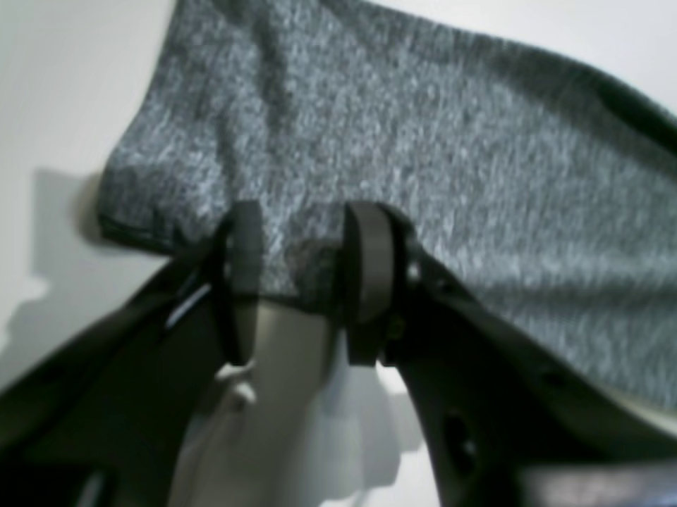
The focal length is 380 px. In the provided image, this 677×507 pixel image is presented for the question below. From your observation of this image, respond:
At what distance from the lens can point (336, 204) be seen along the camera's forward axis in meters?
0.129

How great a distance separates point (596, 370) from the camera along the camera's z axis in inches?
5.41

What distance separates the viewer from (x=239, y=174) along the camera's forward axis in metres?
0.127

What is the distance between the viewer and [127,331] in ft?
0.209

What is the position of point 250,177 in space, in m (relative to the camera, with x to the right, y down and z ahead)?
(-0.029, -0.025, 0.127)

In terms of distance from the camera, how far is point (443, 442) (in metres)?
0.079

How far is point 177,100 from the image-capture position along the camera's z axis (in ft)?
0.420

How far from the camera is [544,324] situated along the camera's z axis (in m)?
0.134

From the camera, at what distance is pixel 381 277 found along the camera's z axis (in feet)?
0.281

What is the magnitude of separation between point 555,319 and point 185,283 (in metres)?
0.120

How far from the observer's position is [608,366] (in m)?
0.138

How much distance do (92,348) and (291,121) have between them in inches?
3.84

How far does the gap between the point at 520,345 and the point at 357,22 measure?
0.419 ft

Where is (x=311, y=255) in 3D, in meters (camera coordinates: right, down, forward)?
(-0.009, 0.001, 0.124)

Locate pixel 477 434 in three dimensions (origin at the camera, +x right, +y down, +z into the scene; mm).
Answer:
(24, 32, 68)

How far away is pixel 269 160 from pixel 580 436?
110 mm
